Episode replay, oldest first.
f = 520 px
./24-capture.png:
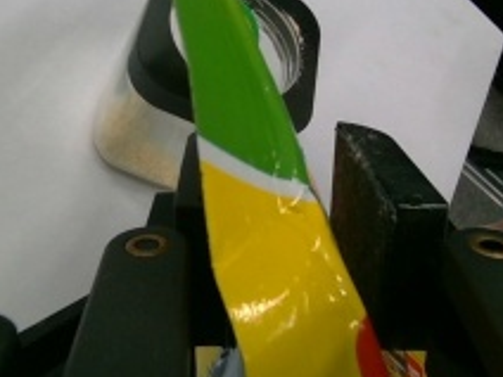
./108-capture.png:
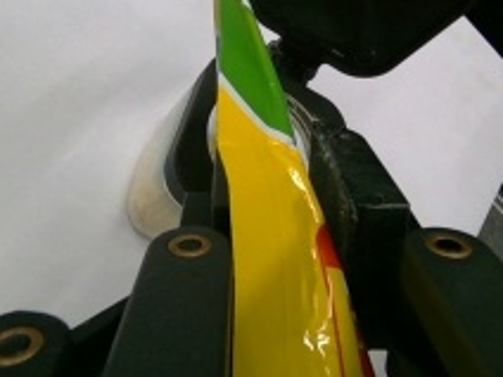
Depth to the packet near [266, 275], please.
The camera is 80 mm from the packet near [266, 275].
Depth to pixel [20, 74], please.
Its depth is about 258 mm.
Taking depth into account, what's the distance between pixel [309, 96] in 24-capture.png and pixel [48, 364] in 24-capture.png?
Best guess: 157 mm.
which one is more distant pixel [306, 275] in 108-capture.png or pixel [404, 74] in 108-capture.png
Pixel [404, 74] in 108-capture.png is farther.
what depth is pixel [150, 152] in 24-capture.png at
Pixel [150, 152] in 24-capture.png sits about 230 mm away.
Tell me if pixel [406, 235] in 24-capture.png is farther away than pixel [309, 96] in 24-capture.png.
no
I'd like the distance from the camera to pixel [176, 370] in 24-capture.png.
Close to 54 mm.
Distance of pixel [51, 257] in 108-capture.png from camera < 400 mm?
yes
